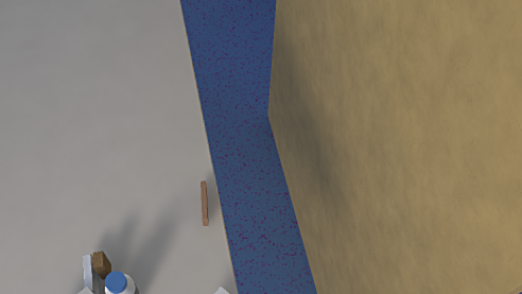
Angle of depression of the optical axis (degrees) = 57
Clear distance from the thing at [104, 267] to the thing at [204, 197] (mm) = 165
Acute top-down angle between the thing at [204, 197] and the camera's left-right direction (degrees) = 84
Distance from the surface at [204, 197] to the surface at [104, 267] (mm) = 201
